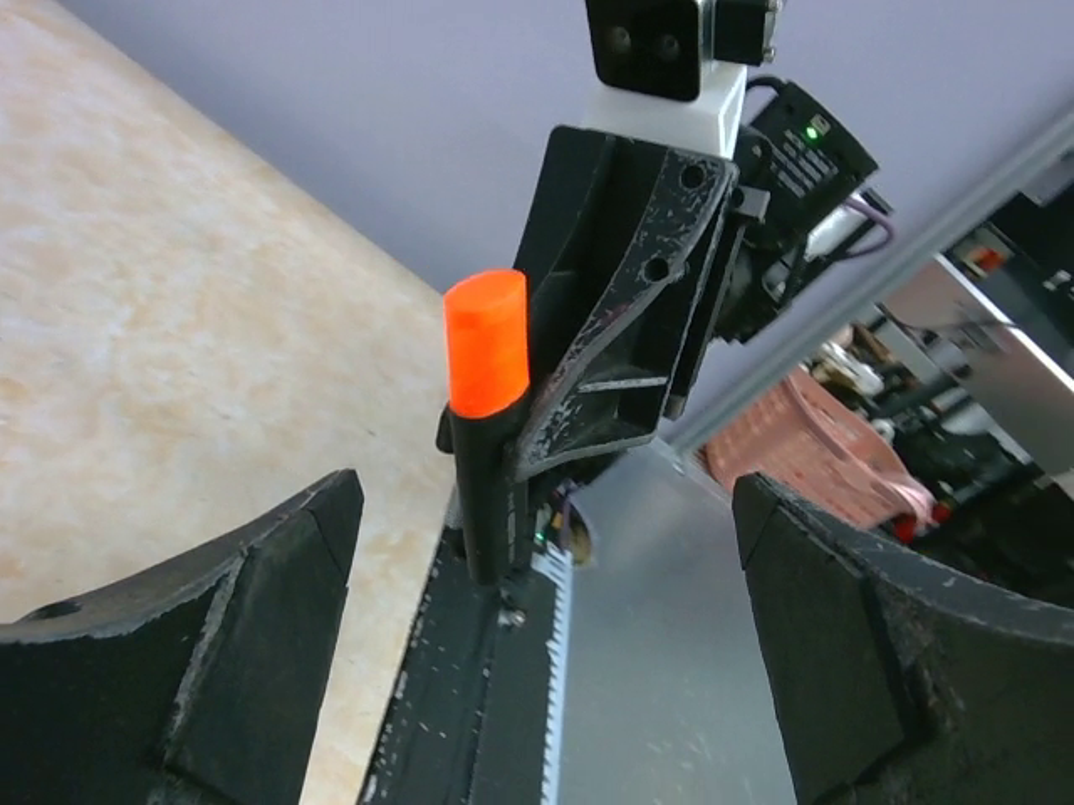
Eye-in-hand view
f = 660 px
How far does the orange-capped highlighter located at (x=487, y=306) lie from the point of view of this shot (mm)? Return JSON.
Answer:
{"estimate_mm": 158}
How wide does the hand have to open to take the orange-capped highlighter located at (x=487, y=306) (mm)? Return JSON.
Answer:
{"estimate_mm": 18}
